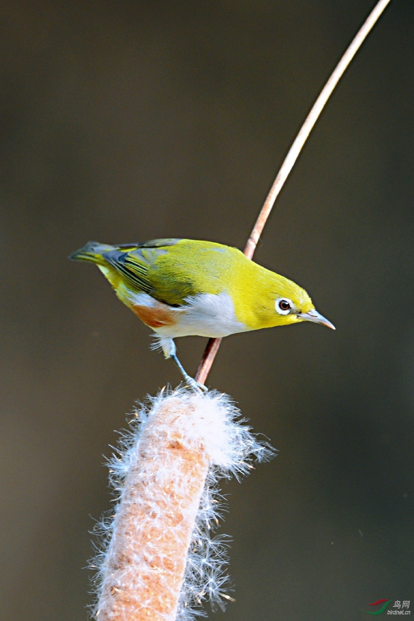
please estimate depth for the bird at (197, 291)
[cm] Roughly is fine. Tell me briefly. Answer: Looks like 32 centimetres.
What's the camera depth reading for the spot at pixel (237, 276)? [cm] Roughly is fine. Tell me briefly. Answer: 32 centimetres from the camera.
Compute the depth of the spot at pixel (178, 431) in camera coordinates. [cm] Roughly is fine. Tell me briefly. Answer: Roughly 29 centimetres.
